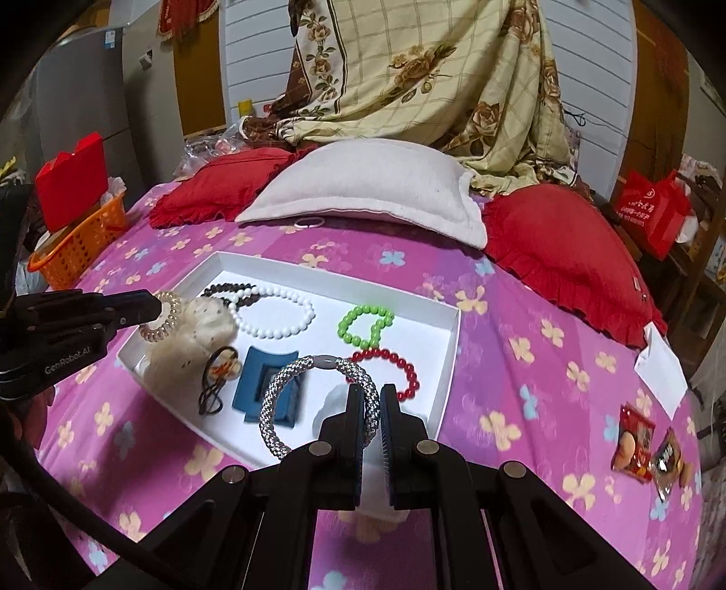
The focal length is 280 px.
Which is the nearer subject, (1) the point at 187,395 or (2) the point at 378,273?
(1) the point at 187,395

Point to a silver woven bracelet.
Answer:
[290,390]

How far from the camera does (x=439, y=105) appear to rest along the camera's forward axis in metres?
0.59

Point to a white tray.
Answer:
(447, 345)

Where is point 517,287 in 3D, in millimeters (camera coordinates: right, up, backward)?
(215, 50, -353)

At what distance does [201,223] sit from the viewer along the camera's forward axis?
1.609 ft

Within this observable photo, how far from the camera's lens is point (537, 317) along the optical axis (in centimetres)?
31.2

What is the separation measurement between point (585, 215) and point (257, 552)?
55.0 cm

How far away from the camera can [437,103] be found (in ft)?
1.95

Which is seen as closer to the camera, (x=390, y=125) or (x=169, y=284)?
(x=169, y=284)

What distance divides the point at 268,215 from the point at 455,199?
310mm

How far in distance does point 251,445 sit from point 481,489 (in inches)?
7.95

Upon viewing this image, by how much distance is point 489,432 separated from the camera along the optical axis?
0.695 ft

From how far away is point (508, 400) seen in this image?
23.5 centimetres

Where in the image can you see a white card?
(662, 367)

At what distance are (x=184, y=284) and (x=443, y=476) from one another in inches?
14.59

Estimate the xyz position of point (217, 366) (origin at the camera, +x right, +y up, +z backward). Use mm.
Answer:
(-148, -44, -250)

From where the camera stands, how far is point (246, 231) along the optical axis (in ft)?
1.45

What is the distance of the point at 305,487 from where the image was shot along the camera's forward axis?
6.2 cm

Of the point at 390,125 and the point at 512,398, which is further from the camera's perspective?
the point at 390,125
